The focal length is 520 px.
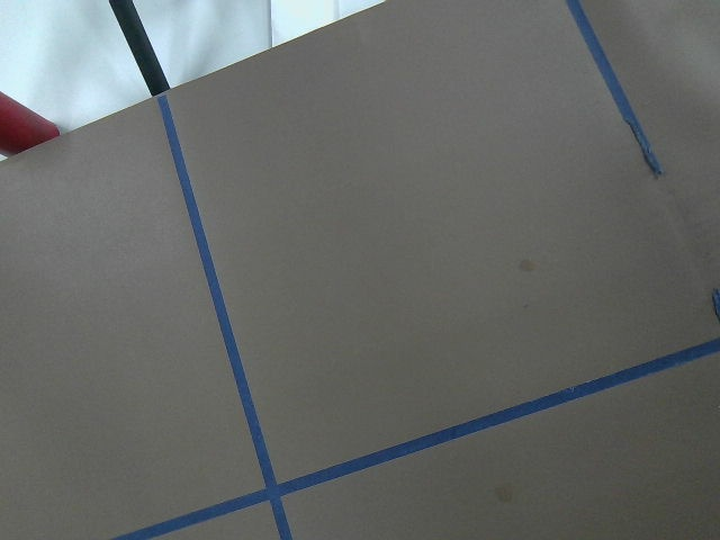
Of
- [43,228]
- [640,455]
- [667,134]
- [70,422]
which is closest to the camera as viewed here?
[640,455]

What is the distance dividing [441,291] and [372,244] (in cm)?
7.5

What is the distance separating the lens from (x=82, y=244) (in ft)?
1.71

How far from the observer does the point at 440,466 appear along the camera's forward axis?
438 mm

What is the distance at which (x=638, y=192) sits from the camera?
448 mm

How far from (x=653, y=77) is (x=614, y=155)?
81 mm

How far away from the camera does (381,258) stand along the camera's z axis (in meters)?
0.47

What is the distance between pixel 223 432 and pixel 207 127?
0.962ft

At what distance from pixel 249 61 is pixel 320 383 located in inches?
12.78

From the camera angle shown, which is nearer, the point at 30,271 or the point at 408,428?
the point at 408,428

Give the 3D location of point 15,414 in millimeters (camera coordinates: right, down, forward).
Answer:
(-333, 136, 502)

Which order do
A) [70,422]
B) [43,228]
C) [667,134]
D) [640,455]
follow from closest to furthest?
[640,455] < [667,134] < [70,422] < [43,228]

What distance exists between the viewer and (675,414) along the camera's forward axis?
41.7cm

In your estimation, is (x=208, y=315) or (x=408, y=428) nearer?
(x=408, y=428)

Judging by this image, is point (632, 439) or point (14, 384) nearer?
point (632, 439)

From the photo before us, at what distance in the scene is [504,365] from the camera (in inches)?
17.44

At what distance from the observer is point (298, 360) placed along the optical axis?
0.47 meters

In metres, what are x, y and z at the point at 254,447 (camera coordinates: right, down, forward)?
(-0.094, 0.154, 0.463)

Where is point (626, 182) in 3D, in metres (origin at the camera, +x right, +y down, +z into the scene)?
(0.229, -0.078, 0.451)

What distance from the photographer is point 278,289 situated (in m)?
0.48

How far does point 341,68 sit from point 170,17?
0.29 m

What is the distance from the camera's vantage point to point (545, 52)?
0.48 meters

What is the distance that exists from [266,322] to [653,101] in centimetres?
39.6
